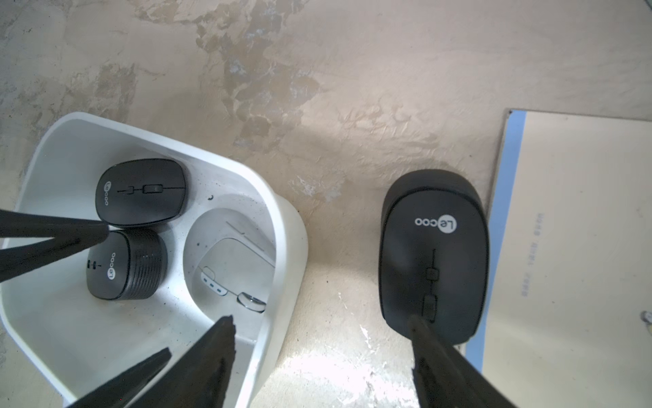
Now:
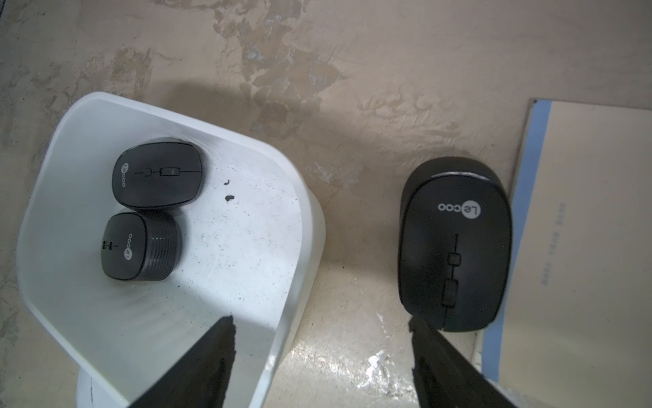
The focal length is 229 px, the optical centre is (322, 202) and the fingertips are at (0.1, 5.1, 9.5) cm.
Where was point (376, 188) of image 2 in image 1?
[358, 201]
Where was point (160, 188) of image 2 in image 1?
[143, 205]
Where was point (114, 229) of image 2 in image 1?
[98, 248]
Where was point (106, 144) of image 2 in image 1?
[88, 163]
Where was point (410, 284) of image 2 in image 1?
[391, 299]
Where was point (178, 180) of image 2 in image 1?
[161, 197]
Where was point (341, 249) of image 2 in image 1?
[325, 263]
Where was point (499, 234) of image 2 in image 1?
[475, 249]
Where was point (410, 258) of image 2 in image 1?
[390, 273]
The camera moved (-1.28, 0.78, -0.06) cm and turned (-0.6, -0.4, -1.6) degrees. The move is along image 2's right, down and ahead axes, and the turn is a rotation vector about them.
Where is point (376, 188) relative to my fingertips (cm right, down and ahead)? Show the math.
Match in image 1: (358, 201)
Lens distortion: small
Without the rotation = (358, 201) rotated by (0.6, 0.4, 1.6) degrees = (360, 200)
Parallax in x = 360 - 376 = -16 px
Pixels from centre = 360 - 322 = 38 px
Depth = (focal length * move right - pixels from centre * move ahead) / parallax = (229 * (-1.28) - 38 * (-0.06)) / (-16) = (-293.12 - (-2.28)) / (-16) = -290.84 / (-16) = 18.2 cm
Right of the camera = (x - centre x) * depth / focal length = (376 - 322) * 18.2 / 229 = 4.3 cm
Down from the camera = (y - centre y) * depth / focal length = (188 - 202) * 18.2 / 229 = -1.1 cm
Offset = (right, down, depth) - fingertips = (4.3, -1.1, 18.2) - (0.1, 5.1, 9.5) = (4.2, -6.2, 8.7) cm
Between the fingers? no
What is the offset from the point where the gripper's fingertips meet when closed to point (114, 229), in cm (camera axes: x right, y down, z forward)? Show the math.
Match in image 1: (98, 248)
Lens distortion: small
Without the rotation = (98, 248) rotated by (0.6, 0.4, 1.6) degrees = (100, 239)
Parallax in x = 100 - 114 = -14 px
Pixels from centre = 100 - 322 = -222 px
Depth = (focal length * move right - pixels from centre * move ahead) / parallax = (229 * (-1.28) - (-222) * (-0.06)) / (-14) = (-293.12 - 13.32) / (-14) = -306.44 / (-14) = 21.9 cm
Right of the camera: about -19.9 cm
Down from the camera: about 2.4 cm
Offset = (right, down, depth) - fingertips = (-19.9, 2.4, 21.9) - (0.1, 5.1, 9.5) = (-20.0, -2.7, 12.4) cm
Between the fingers? no
